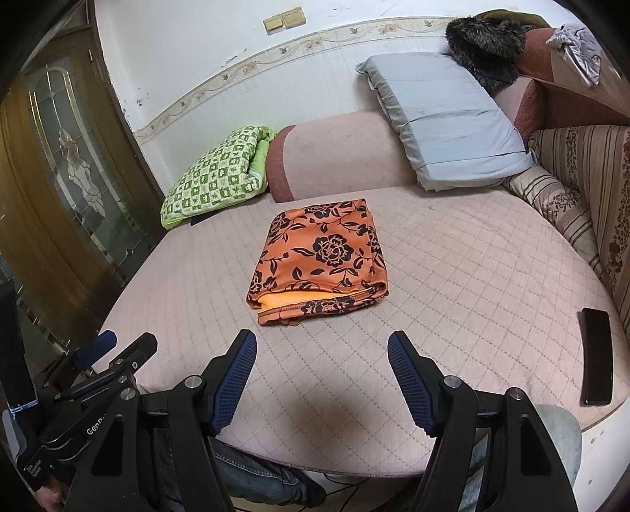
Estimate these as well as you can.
What's the z-distance of the bed seen at [473, 276] from the camera (inches)? Just the number.
14.8

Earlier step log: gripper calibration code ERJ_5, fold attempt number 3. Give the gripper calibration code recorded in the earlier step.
ERJ_5

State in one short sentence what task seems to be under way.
The grippers seem to be folding a piece of fabric or getting ready to handle it.

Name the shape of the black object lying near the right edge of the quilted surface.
A slim rectangle with rounded corners

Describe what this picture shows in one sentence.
Two black grippers with blue pads face a folded orange cloth with a dark floral print on a pale pink quilted surface, with cushions behind it and a wooden door with decorated glass to the left.

